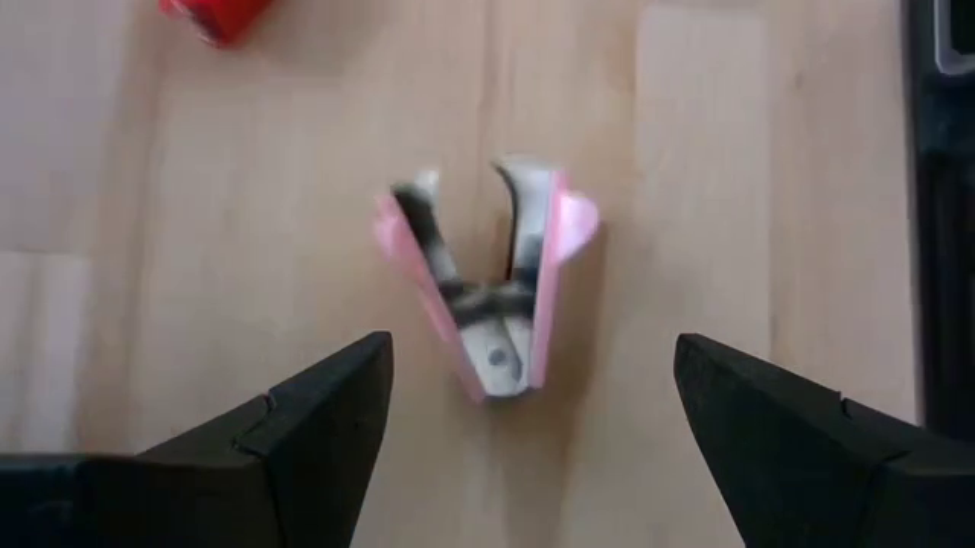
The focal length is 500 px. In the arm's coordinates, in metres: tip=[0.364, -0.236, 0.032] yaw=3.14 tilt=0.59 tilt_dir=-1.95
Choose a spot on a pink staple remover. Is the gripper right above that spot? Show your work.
Pink staple remover: at (488, 289)
Spot straight below the gripper: (522, 366)
Gap right in the picture ≈ -0.010 m
Gap up in the picture ≈ 0.018 m
Picture right, in the arm's axes = (cos(yaw), sin(yaw)) = (cos(3.14), sin(3.14)) = (-1.000, 0.002)
Picture up, in the arm's axes = (-sin(yaw), cos(yaw)) = (-0.002, -1.000)
Move = gap right × picture right + gap up × picture up = -0.010 × (-1.000, 0.002) + 0.018 × (-0.002, -1.000) = (0.010, -0.018) m
Target = tip + move = (0.364, -0.236) + (0.010, -0.018) = (0.374, -0.254) m
Distance to move = √(0.010² + (-0.018)²) = 0.021 m
Lined up (within 0.02 m)? 0.021 ≥ 0.02, so no
